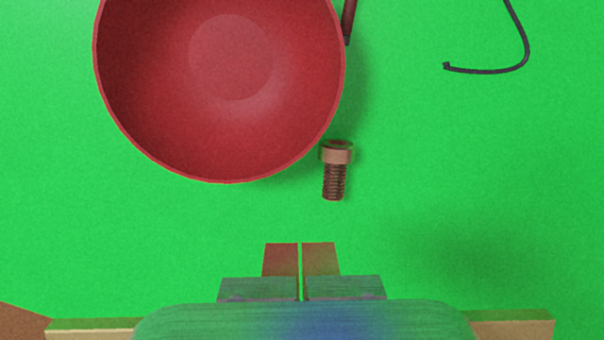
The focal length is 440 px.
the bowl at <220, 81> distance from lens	35.6 centimeters
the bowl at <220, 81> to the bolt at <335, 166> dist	11.7 centimeters
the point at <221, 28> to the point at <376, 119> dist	14.7 centimeters
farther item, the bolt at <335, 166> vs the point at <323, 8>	the bolt at <335, 166>
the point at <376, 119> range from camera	37.6 centimeters
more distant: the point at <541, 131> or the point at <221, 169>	the point at <541, 131>
